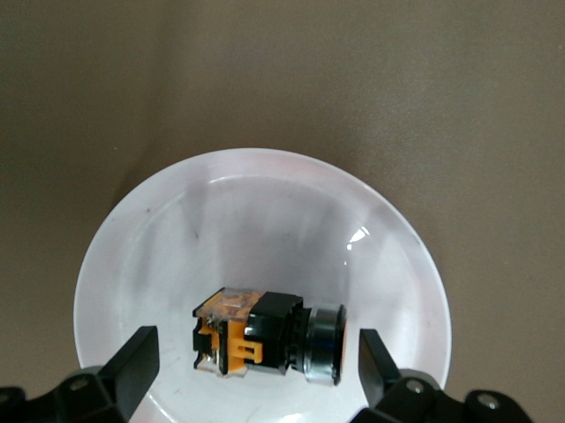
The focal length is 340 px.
Query: For this image, determine the depth of the orange switch. If something is missing from the image, reply can't see it.
Result: 145 mm
Query: Distance of the surface at x=320, y=106 from camera < 200 mm? (yes/no)
Result: Yes
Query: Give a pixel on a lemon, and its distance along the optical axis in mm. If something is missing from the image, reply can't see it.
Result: can't see it
